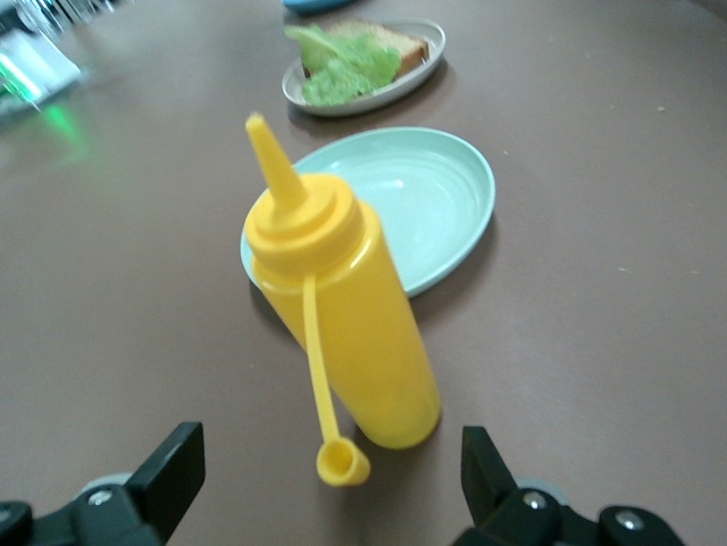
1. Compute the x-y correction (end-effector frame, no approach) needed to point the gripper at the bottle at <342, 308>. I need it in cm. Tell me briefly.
Jog 0.3 cm right and 5.1 cm up.
